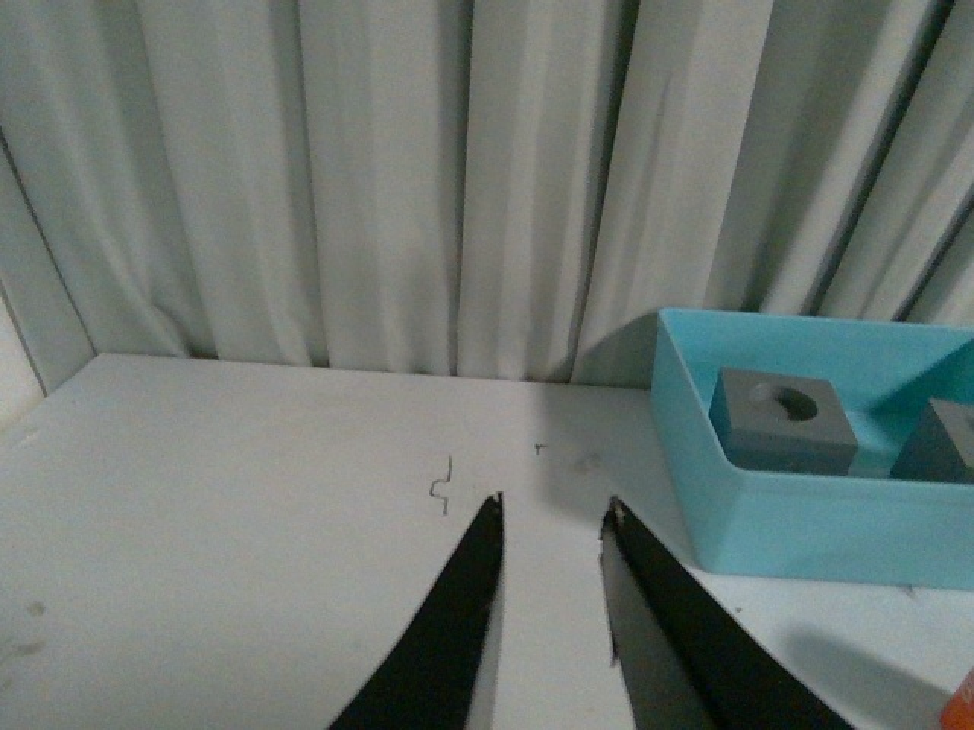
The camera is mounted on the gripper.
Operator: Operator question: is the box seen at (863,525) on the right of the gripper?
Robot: yep
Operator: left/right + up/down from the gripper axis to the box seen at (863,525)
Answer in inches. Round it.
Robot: right by 9 inches, then down by 8 inches
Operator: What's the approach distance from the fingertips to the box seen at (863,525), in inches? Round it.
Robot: about 8 inches
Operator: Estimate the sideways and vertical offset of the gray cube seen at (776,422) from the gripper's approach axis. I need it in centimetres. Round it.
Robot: right by 21 centimetres, then down by 19 centimetres
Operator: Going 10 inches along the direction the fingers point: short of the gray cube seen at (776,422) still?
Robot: yep
